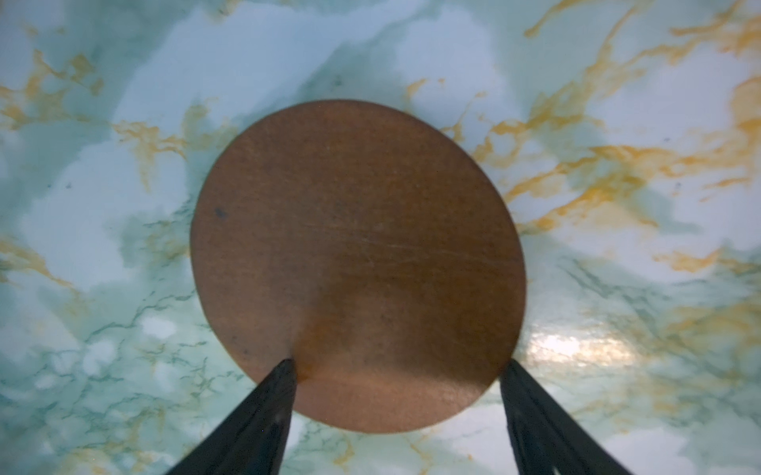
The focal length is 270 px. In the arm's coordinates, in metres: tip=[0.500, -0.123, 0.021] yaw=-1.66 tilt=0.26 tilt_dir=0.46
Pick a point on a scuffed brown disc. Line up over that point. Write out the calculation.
Scuffed brown disc: at (358, 259)
Spot straight below the gripper: (394, 374)
Gap right in the image ≈ -0.011 m
Gap up in the image ≈ 0.040 m
Image right, in the arm's axes = (cos(yaw), sin(yaw)) = (cos(-1.66), sin(-1.66)) = (-0.089, -0.996)
Image up, in the arm's axes = (-sin(yaw), cos(yaw)) = (0.996, -0.089)
Move = gap right × image right + gap up × image up = -0.011 × (-0.089, -0.996) + 0.040 × (0.996, -0.089) = (0.041, 0.007) m
Goal = tip + move = (0.500, -0.123) + (0.041, 0.007) = (0.541, -0.116) m
Length of the move = √(0.041² + 0.007²) = 0.042 m
Lined up already (within 0.02 m)? 0.042 ≥ 0.02, so no
